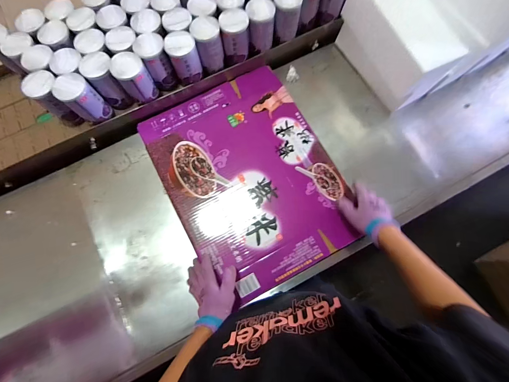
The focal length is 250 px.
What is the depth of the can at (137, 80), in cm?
56.6
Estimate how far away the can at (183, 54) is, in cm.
58.1
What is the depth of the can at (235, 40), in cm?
60.2
